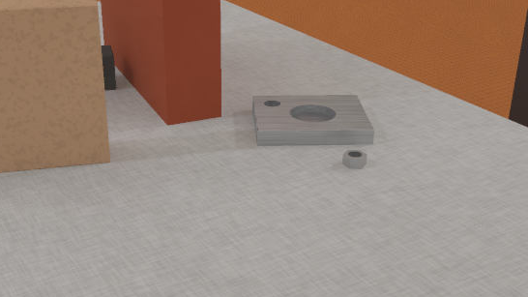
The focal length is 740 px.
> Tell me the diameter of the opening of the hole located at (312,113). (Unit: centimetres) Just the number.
3.1
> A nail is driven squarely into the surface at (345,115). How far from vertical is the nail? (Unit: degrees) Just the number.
0
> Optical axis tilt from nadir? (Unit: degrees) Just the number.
65
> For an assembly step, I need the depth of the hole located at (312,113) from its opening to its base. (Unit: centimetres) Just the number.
0.6
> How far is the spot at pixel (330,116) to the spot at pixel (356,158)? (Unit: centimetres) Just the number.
7.0
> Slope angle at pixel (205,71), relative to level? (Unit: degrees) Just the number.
90
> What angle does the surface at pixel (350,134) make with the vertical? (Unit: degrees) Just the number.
2
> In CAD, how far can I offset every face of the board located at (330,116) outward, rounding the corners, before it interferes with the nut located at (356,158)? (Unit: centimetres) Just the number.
2.2
